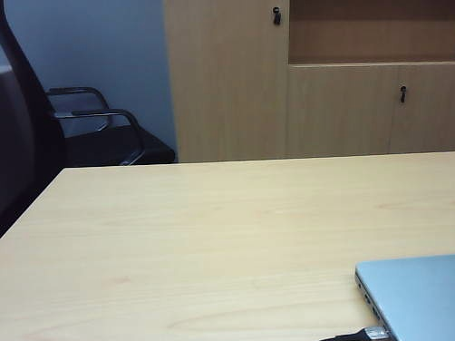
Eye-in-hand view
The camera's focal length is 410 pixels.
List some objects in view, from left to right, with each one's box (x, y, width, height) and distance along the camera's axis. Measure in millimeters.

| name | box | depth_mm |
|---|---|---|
| wooden cabinet | [164, 0, 124, 162] | 1740 |
| wooden cabinet | [286, 66, 111, 92] | 1906 |

